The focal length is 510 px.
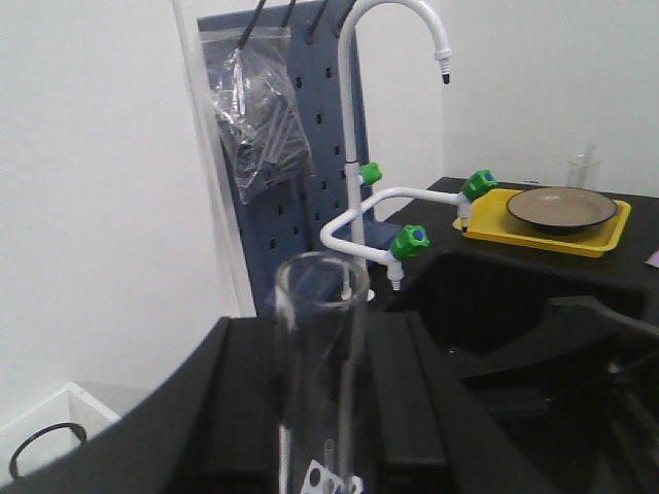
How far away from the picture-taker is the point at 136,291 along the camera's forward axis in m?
0.781

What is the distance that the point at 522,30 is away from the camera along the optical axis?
1.286 m

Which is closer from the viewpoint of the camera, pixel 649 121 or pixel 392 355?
pixel 392 355

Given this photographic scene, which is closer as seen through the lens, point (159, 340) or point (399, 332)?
point (399, 332)

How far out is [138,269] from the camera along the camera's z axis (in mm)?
776

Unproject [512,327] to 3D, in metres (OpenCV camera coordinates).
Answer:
(0.423, 0.219, 1.110)

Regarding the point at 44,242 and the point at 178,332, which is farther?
the point at 178,332

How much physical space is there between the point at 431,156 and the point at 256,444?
149.5cm

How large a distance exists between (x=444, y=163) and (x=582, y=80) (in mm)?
443

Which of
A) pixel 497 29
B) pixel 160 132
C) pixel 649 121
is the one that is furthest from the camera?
pixel 497 29

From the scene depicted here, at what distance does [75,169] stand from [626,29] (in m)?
1.184

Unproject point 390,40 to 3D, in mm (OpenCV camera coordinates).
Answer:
(175, -448, 1220)

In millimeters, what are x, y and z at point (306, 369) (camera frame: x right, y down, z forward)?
(-2, 28, 101)

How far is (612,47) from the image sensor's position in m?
1.184

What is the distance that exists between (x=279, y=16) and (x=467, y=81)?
73.7cm

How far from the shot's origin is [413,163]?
1.424 m

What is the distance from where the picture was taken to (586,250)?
1051 mm

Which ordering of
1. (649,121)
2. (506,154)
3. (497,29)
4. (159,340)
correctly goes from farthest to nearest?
1. (506,154)
2. (497,29)
3. (649,121)
4. (159,340)

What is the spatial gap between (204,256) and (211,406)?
81.3cm

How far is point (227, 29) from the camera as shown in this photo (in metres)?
0.806

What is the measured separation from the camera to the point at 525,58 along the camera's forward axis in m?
1.308

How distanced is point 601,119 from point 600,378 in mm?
1187

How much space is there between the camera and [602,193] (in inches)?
51.12
